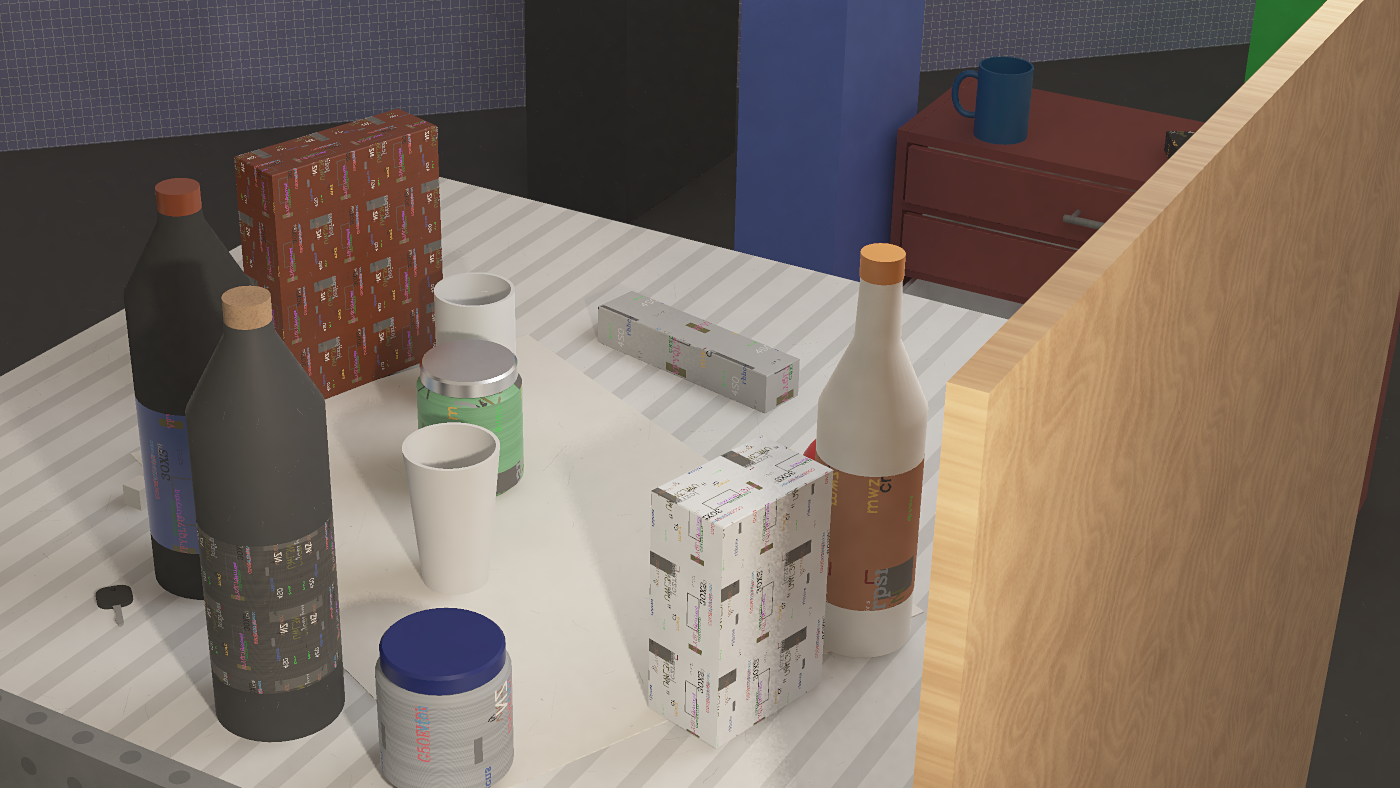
At what distance from the camera does the cup seen at (453, 503) appear in m? Roughly is fine.
1.6 meters.
The box seen at (699, 351): how much farther than the bottle seen at (873, 469) in m? Roughly is fine.
0.4 meters.
Range to the spot at pixel (669, 440) in m? Roughly is fine.
1.9 meters.
What is the direct line distance between the box seen at (699, 351) and the spot at pixel (870, 537) in m? Roughly is fine.
0.4 meters.
Straight-line distance, the cup seen at (453, 503) to the bottle seen at (873, 469) in m? Roughly is fine.
0.3 meters.
